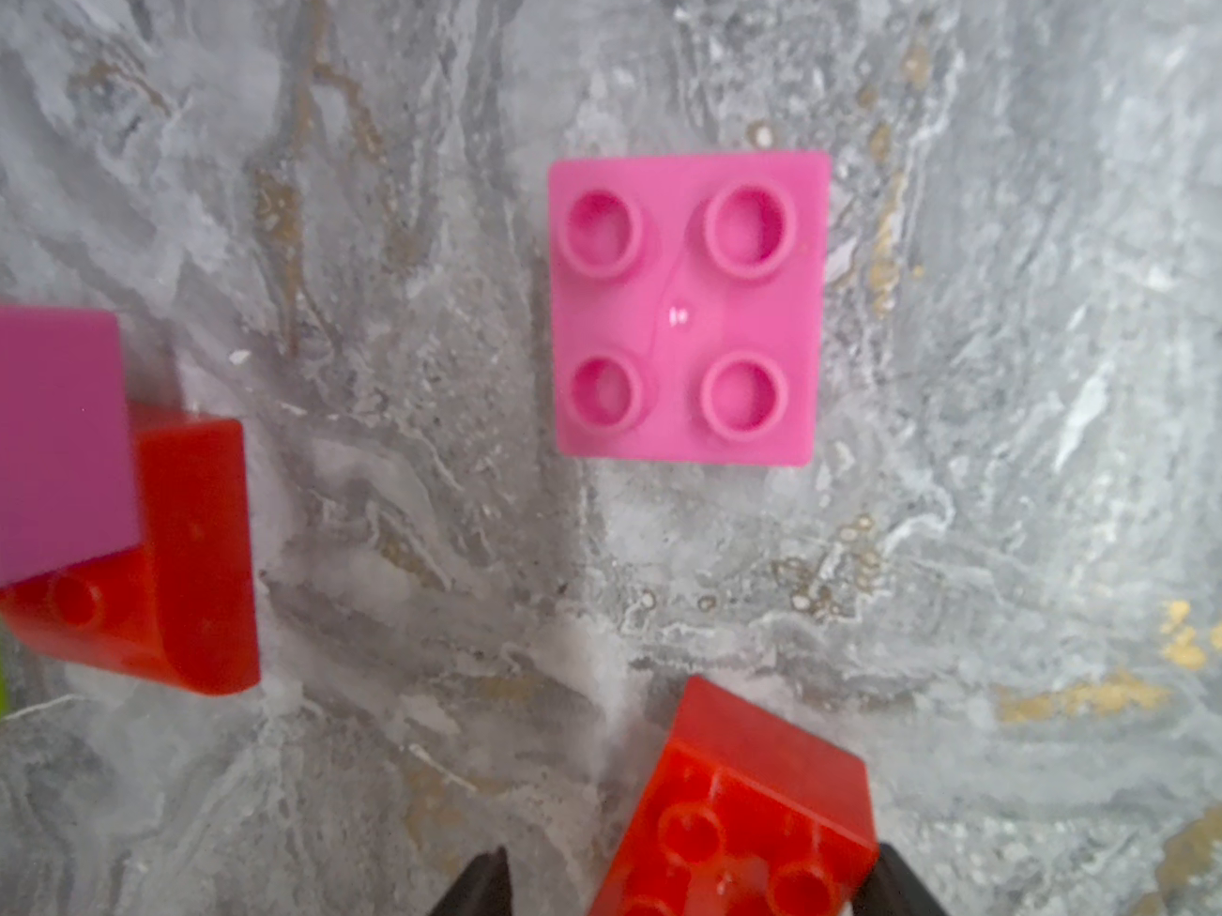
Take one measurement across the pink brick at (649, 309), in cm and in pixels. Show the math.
Actual span ~ 3.0 cm
Opposite edges: (552, 309), (821, 309)
Span in the image = 821 - 552 = 269 px
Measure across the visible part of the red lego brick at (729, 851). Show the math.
Actual span ~ 2.9 cm
Opposite edges: (638, 805), (841, 908)
Span in the image = sqrt((841 - 638)**2 + (908 - 805)**2) = 228 px
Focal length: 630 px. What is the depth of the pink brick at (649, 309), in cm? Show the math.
Depth = focal length * actual span / span in the image = 630 * 3.0 / 269 = 7.0 cm
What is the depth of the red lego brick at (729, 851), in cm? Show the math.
Depth = focal length * actual span / span in the image = 630 * 2.9 / 228 = 8.0 cm
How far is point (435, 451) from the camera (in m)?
0.10
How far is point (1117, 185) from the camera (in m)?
0.08
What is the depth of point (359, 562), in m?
0.11
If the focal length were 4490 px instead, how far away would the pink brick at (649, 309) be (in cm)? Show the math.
Depth = focal length * actual span / span in the image = 4490 * 3.0 / 269 = 50.1 cm
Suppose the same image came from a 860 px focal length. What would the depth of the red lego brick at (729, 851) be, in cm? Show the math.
Depth = focal length * actual span / span in the image = 860 * 2.9 / 228 = 10.9 cm
